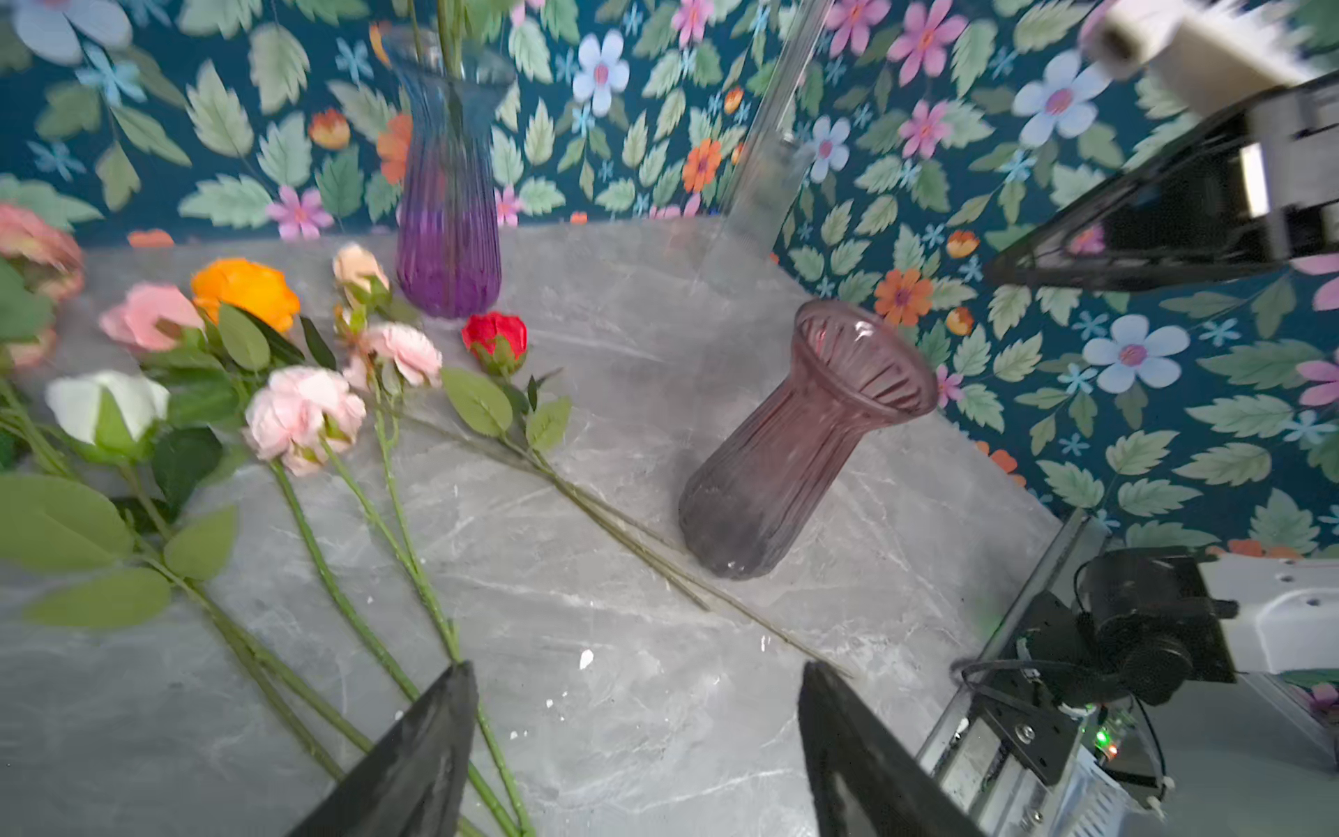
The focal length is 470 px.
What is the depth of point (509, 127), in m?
0.608
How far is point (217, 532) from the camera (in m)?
0.313
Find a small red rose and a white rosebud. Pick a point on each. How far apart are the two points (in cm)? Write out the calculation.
Small red rose: at (495, 335), depth ≈ 45.8 cm
White rosebud: at (109, 405), depth ≈ 30.8 cm
Difference across the image ≈ 22.0 cm
Depth difference = 45.8 - 30.8 = 15.0 cm
Straight-line distance = sqrt(difference across the image^2 + depth difference^2) = sqrt(22.0^2 + 15.0^2) = 26.6 cm
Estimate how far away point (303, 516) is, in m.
0.344
